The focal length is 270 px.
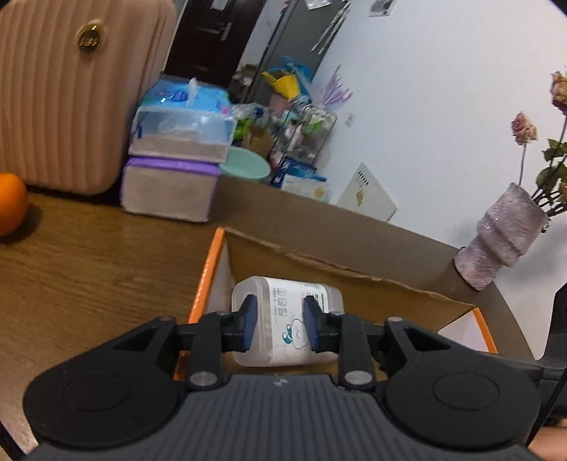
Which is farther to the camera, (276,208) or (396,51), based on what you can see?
(396,51)

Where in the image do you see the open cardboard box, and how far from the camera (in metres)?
(354, 284), 0.231 metres

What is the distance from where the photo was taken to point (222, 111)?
23.0 centimetres

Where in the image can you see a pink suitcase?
(71,89)

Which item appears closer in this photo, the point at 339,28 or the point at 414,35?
the point at 414,35

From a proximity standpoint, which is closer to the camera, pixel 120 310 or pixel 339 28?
pixel 120 310

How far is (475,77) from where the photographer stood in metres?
0.684

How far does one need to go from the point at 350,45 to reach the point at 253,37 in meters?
2.329

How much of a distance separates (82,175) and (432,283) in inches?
20.63

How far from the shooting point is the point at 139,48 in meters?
0.157

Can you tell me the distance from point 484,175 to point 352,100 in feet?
3.846

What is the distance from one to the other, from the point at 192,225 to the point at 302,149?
171.3 cm

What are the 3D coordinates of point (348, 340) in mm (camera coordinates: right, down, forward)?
(22, 35, 82)

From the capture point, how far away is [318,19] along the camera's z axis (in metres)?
1.925

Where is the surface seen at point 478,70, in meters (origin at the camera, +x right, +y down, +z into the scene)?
(0.766, -0.651, 0.661)

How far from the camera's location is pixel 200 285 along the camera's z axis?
0.148 metres

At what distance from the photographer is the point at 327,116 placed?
168.2 centimetres

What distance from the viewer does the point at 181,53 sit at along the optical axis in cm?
320.5

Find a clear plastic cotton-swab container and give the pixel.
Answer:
(287, 319)

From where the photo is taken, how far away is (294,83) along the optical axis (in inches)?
80.30

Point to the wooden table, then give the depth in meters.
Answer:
(89,270), 0.187 meters
